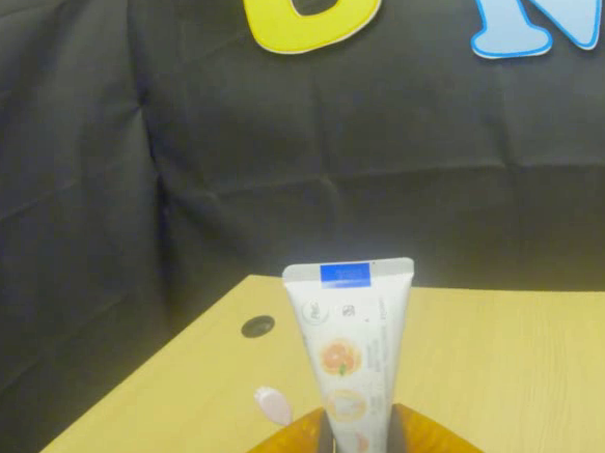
Input: How much distance separates the camera from point (521, 242)?
Output: 41.2 cm
Input: distance from camera to point (228, 225)?
Output: 73.0 cm
Input: Could you estimate how far point (91, 302) is from the camera?
Output: 66.5 cm
Input: please estimate depth for point (129, 413)
Output: 33.9 cm
